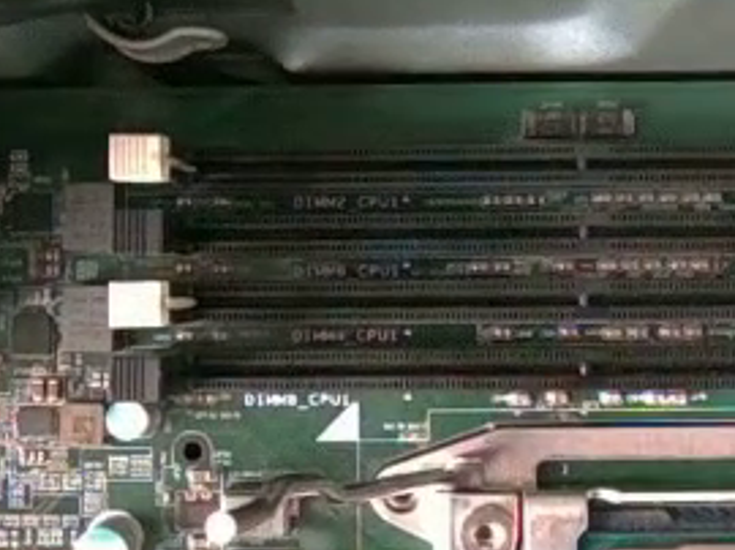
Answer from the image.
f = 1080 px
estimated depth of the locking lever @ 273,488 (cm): 16.4
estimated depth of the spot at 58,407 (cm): 16.9
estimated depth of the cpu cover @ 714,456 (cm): 16.1
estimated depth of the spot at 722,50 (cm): 15.2
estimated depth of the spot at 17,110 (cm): 17.0
